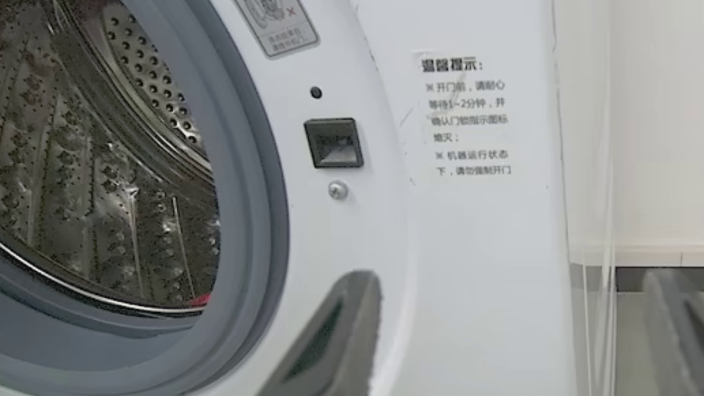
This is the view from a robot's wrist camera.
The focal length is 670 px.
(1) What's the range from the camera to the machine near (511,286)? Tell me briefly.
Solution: It's 28.0 cm away.
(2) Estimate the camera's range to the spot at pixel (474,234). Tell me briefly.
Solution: Approximately 27.5 cm.
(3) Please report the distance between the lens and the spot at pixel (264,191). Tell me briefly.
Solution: 32.6 cm, roughly.
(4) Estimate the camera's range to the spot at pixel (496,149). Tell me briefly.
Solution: It's 25.4 cm away.
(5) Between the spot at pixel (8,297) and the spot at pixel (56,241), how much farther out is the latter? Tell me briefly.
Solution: It's 14.7 cm farther away.
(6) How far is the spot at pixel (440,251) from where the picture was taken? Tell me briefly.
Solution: 28.4 cm from the camera.
